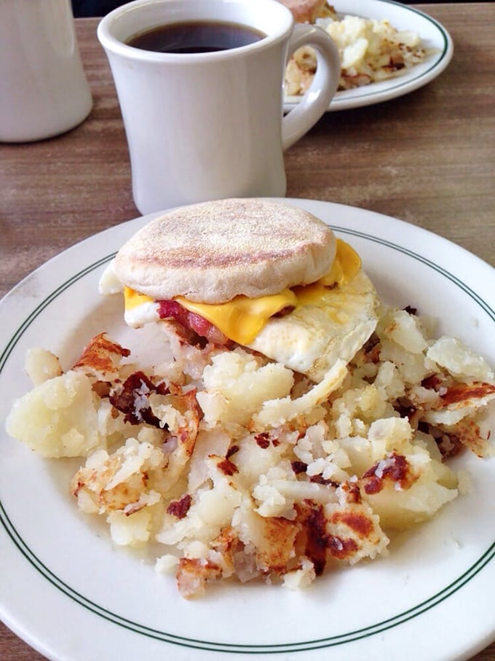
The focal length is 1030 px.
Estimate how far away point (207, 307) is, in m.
0.42
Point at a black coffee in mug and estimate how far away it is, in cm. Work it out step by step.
Position in the image: (194, 38)
Opposite edges: (126, 42), (266, 35)
Apparent span = sqrt((266 - 126)^2 + (42 - 35)^2) = 140 px
Physical span: about 6.8 cm
Distance from the camera = focal length * physical span / apparent span = 1030 * 6.8 / 140 = 50.0 cm
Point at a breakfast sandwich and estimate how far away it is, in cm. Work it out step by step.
Position in the image: (251, 282)
Opposite edges: (120, 249), (375, 313)
Apparent span = sqrt((375 - 120)^2 + (313 - 249)^2) = 263 px
Physical span: about 10.8 cm
Distance from the camera = focal length * physical span / apparent span = 1030 * 10.8 / 263 = 42.3 cm
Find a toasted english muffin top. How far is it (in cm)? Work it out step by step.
Position in the image: (226, 251)
Opposite edges: (115, 261), (333, 240)
Apparent span = sqrt((333 - 115)^2 + (261 - 240)^2) = 219 px
Physical span: about 9.1 cm
Distance from the camera = focal length * physical span / apparent span = 1030 * 9.1 / 219 = 42.8 cm
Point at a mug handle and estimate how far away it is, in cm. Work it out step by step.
Position in the image: (317, 86)
Opposite edges: (290, 146), (321, 28)
Apparent span = sqrt((321 - 290)^2 + (146 - 28)^2) = 122 px
Physical span: about 6.3 cm
Distance from the camera = focal length * physical span / apparent span = 1030 * 6.3 / 122 = 53.2 cm
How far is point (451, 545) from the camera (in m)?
0.36
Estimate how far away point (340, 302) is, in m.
0.43
